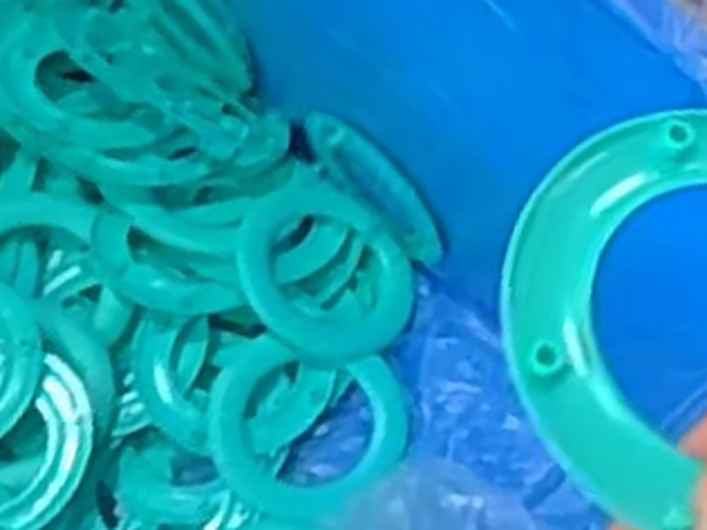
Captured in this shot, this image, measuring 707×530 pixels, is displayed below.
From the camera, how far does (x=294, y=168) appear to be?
2.908 feet

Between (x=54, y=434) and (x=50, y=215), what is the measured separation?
128 millimetres

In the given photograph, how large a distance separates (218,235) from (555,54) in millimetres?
327

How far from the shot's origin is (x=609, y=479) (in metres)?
0.316

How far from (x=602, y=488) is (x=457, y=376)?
511 millimetres

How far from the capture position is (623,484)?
0.316 meters

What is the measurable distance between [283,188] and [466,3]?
30.8cm

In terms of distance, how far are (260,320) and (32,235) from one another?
0.478ft

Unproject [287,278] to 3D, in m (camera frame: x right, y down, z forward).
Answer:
(-0.036, 0.007, 0.844)

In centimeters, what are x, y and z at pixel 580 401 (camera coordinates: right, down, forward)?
(4.9, 2.9, 32.1)

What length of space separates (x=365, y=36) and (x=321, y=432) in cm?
23.5

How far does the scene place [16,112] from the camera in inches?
34.60

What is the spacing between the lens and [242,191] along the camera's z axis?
2.830ft

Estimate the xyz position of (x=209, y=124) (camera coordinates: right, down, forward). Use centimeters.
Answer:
(-8.0, -7.9, 85.5)

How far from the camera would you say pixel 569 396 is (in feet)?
1.051

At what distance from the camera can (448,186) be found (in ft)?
2.547

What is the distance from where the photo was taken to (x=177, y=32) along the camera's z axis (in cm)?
94.0

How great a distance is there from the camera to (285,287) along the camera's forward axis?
83.9 cm
